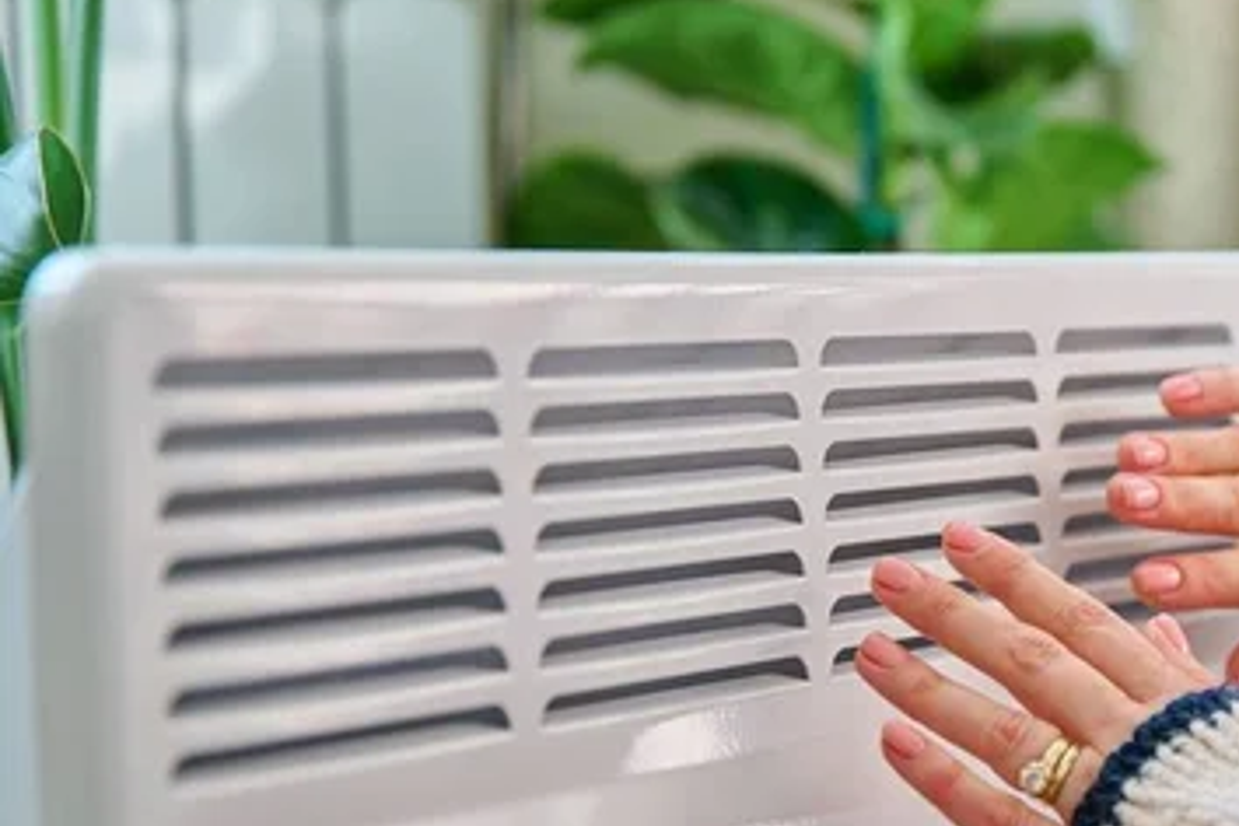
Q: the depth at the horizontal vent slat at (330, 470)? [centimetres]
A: 98.6 centimetres
